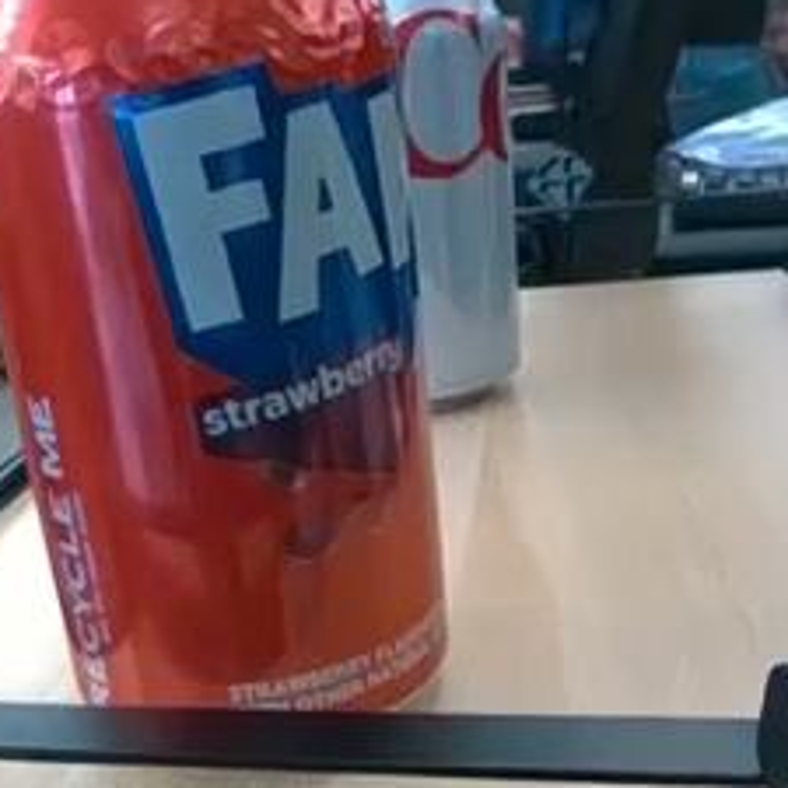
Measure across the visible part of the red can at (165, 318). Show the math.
Real size ≈ 7.1 cm
Edge pixels: (1, 337), (415, 291)
Size in pixels = √((415 − 1)² + (337 − 291)²) = 417 px
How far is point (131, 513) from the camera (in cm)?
19.1
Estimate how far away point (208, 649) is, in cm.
19.5
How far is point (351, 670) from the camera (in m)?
0.197
